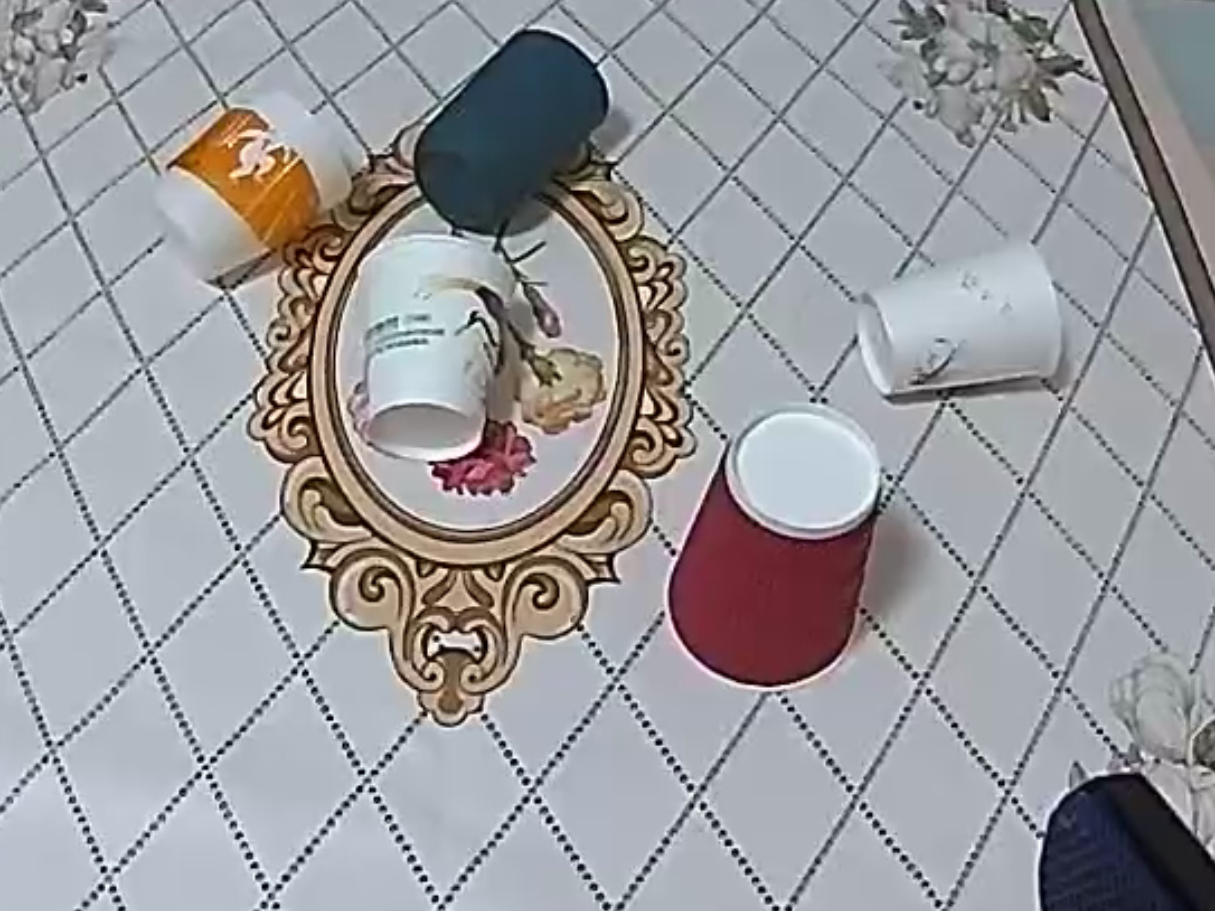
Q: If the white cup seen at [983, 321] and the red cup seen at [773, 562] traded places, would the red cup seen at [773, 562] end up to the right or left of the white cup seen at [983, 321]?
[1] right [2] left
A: 1
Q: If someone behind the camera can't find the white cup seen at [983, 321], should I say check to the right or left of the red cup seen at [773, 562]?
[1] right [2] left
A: 1
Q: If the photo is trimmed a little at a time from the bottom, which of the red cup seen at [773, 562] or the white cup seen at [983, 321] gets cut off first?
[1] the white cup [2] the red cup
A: 2
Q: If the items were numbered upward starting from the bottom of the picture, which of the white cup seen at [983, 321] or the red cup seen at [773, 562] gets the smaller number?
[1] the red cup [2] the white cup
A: 1
